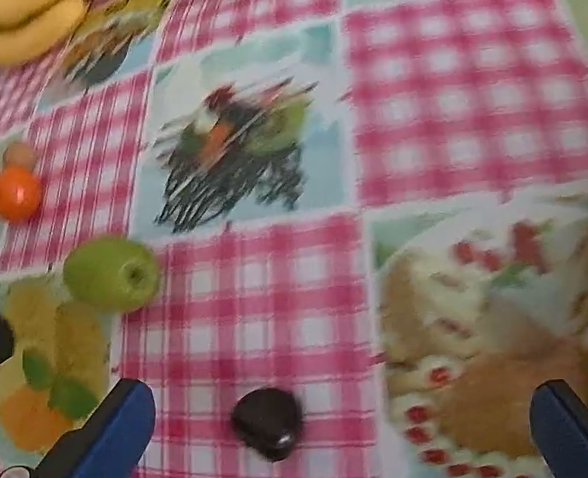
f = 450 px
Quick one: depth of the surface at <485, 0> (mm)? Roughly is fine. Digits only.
203
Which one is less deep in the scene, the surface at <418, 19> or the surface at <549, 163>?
surface at <549, 163>
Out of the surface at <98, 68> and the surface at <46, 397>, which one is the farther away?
surface at <98, 68>
